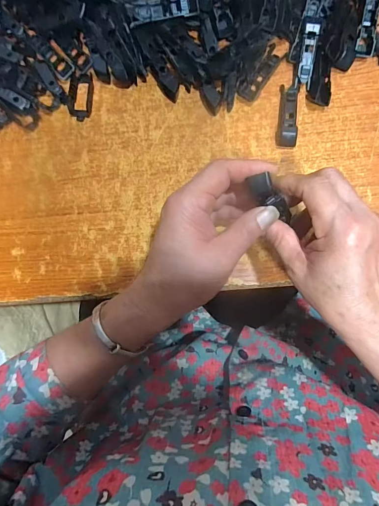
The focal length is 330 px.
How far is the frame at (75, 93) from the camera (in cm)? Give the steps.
Opposite edges: (82, 73), (78, 121)
True size ≈ 5.2 cm
Apparent size = sqrt((82 - 78)^2 + (121 - 73)^2) = 48 px
Depth = focal length * true size / apparent size = 330 * 5.2 / 48 = 35.8 cm
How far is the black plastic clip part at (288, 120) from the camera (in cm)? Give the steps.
Opposite edges: (287, 86), (286, 148)
True size ≈ 6.4 cm
Apparent size = sqrt((287 - 286)^2 + (148 - 86)^2) = 62 px
Depth = focal length * true size / apparent size = 330 * 6.4 / 62 = 34.1 cm
